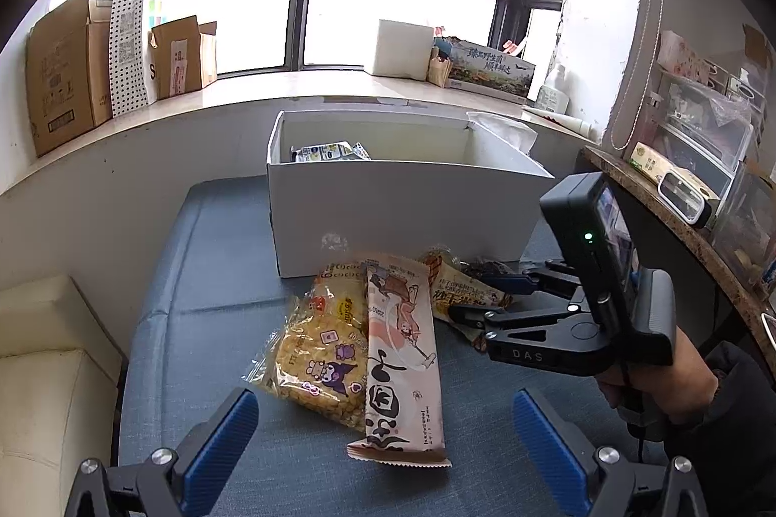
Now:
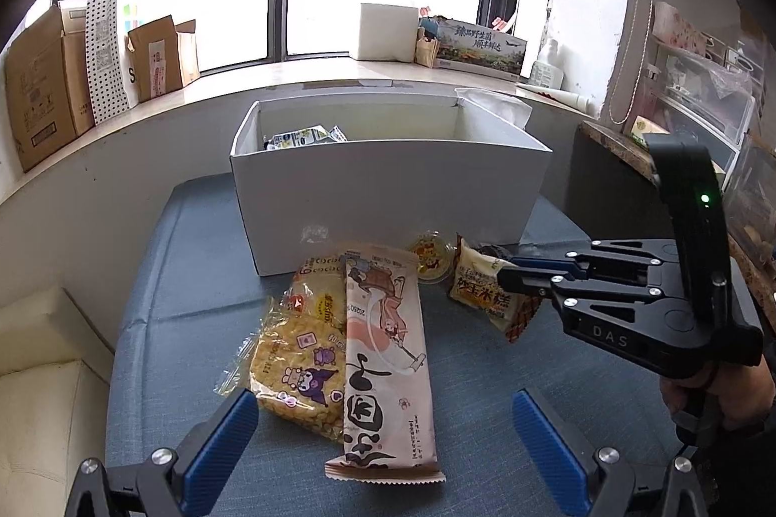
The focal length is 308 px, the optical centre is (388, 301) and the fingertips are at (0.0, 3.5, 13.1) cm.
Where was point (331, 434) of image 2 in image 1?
[350, 422]
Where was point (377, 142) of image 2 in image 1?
[398, 162]
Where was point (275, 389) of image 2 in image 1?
[300, 379]
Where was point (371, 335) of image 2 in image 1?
[389, 334]
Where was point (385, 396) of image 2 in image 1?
[401, 388]
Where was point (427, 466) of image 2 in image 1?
[436, 451]
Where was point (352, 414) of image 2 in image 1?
[374, 401]
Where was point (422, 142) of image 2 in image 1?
[439, 166]
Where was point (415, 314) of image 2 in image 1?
[427, 318]
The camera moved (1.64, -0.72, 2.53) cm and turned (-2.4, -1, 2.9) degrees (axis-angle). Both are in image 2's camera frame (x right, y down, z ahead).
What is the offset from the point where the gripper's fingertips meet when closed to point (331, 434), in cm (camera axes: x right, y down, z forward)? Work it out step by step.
In image 1: (350, 422)
Lens distortion: small
Corrected for the turn = (350, 422) rotated by (2.4, 1, -2.9) degrees = (362, 409)
Parallax in x = 362 − 331 = 31 px
Pixels from centre = 362 − 388 = -26 px
Depth = (focal length × move right − pixels from centre × move ahead) ÷ parallax = (308 × 1.64 − (-26) × 2.53) ÷ 31 = (505.12 − (-65.78)) ÷ 31 = 570.9 ÷ 31 = 18.4 cm
Right of the camera ≈ -3.7 cm
Down from the camera ≈ 8.7 cm
From the fingertips = (right, down, depth) − fingertips = (-3.7, 8.7, 18.4) − (0.0, 3.5, 13.1) = (-3.7, 5.2, 5.3) cm
Is that point where the fingertips would close? no
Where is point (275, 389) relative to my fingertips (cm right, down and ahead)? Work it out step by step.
In image 1: (300, 379)
Lens distortion: too large to triangulate
Estimated depth ≈ 17.7 cm
Right of the camera ≈ -7.0 cm
Down from the camera ≈ 5.5 cm
From the fingertips = (right, down, depth) − fingertips = (-7.0, 5.5, 17.7) − (0.0, 3.5, 13.1) = (-7.0, 2.0, 4.6) cm
Is that point where the fingertips would close? no
